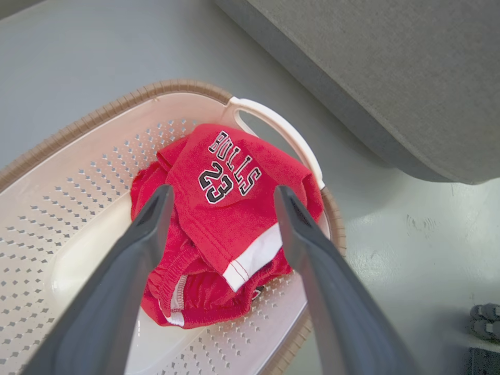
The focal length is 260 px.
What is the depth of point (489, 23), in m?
0.175
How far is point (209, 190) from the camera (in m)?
0.226
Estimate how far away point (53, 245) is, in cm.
25.9
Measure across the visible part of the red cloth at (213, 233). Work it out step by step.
Physical span ≈ 18.8 cm
Opposite edges: (131, 188), (286, 273)
Span in pixels = √((286 − 131)² + (273 − 188)²) = 177 px
